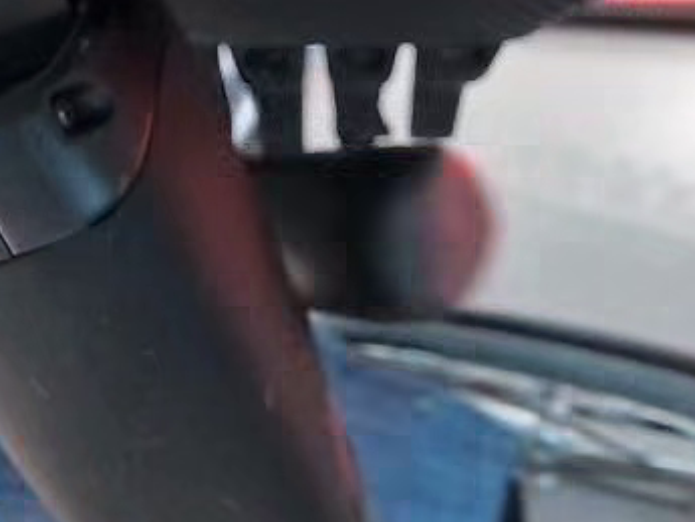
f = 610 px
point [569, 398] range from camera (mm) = 167
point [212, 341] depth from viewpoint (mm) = 70
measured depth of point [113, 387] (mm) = 68
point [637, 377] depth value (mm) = 176
